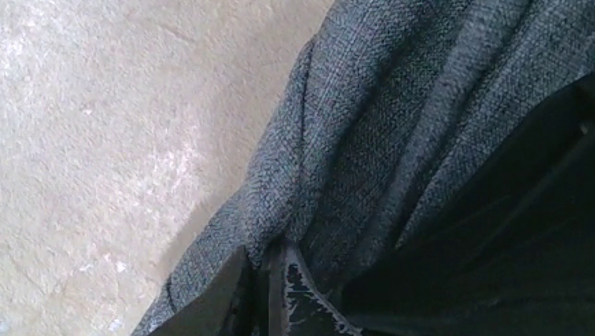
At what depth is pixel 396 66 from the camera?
5.86 inches

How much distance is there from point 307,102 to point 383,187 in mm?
31

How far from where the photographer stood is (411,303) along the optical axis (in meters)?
0.128

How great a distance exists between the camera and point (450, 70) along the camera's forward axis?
0.148m

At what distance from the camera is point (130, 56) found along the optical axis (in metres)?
0.166

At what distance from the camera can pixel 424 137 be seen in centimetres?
15.2

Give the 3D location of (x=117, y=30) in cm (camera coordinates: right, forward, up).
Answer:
(-5.0, 16.4, 3.8)

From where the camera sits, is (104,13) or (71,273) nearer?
(104,13)

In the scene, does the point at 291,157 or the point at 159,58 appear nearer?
the point at 291,157

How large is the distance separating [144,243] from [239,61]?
0.212ft

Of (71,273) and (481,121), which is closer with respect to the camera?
(481,121)

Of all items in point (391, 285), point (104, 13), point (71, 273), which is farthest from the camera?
point (71, 273)

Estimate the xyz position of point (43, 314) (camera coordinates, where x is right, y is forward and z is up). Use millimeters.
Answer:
(-82, 191, -47)

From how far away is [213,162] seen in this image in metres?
0.177

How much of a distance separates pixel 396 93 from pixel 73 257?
112mm

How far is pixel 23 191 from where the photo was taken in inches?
7.00

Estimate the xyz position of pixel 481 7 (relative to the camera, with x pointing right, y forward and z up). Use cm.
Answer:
(4.6, 14.4, 4.0)

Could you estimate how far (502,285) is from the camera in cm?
11.0

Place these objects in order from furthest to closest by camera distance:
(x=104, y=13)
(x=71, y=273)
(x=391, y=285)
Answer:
(x=71, y=273) → (x=104, y=13) → (x=391, y=285)

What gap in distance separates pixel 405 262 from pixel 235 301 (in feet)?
0.166

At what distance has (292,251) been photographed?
13.9 cm

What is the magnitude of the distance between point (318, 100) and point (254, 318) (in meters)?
0.059

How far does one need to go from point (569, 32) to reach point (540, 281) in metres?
0.068
